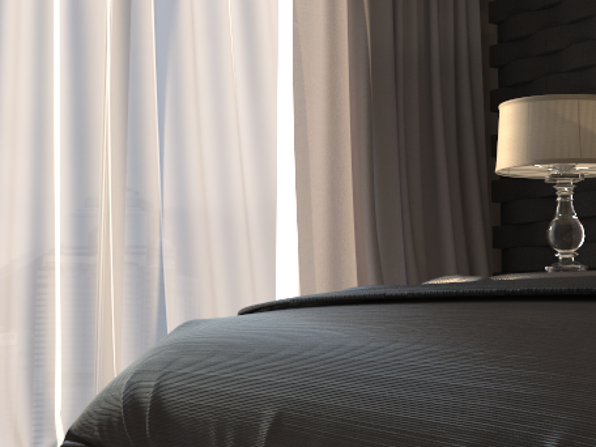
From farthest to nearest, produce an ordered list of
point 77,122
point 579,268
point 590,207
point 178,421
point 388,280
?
1. point 388,280
2. point 590,207
3. point 77,122
4. point 579,268
5. point 178,421

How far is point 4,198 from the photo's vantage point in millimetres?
3847

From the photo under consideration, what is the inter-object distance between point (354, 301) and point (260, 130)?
7.42 ft

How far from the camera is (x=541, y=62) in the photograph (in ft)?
15.4

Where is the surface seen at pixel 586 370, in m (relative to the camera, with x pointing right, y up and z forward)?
(0.31, -0.16, 1.24)

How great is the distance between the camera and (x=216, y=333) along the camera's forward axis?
2.22 meters

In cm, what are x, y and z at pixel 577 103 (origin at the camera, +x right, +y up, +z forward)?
(88, 38, 358)

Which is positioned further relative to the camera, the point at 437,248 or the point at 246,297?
the point at 437,248

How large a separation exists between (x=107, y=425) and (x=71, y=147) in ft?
6.01

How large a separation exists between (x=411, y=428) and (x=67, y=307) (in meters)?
2.74

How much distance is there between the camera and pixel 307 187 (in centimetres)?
453

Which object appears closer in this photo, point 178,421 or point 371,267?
point 178,421

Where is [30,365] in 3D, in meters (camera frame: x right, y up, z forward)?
(-0.82, -0.44, 3.90)

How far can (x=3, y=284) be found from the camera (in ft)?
12.6

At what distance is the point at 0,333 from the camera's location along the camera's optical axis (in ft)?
12.6

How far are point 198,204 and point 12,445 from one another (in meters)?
0.99

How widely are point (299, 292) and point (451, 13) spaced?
1.43m

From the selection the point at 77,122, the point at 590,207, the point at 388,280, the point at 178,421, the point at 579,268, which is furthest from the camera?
the point at 388,280

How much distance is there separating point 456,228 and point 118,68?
1.57 metres

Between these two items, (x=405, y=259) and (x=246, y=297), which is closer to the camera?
(x=246, y=297)

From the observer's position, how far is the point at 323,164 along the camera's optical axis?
180 inches

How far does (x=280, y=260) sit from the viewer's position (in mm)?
4477

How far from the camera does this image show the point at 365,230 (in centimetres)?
455
